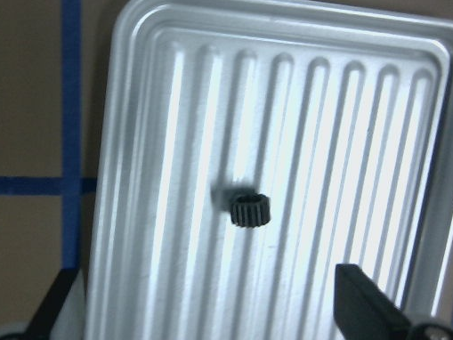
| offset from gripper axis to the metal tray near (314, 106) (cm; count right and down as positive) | (6.6, -6.1) |
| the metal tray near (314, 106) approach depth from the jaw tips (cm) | 8.0 |
